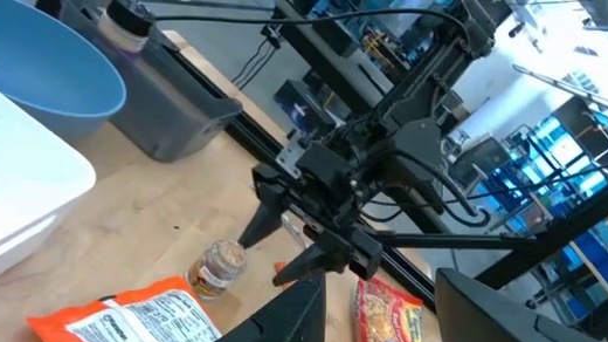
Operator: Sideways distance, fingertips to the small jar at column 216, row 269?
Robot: Close to 13 centimeters to the left.
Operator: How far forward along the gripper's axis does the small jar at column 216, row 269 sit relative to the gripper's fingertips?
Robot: Something like 22 centimeters.
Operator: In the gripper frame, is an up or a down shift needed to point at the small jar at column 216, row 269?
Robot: Shift down.
